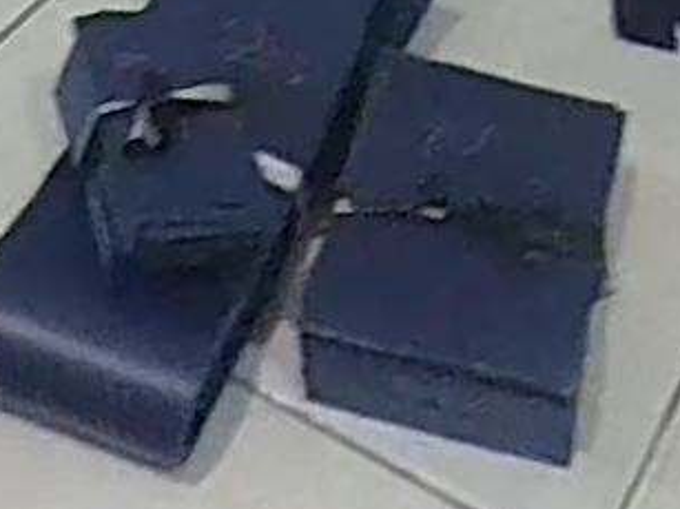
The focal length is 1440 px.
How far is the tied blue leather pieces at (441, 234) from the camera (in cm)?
68.7
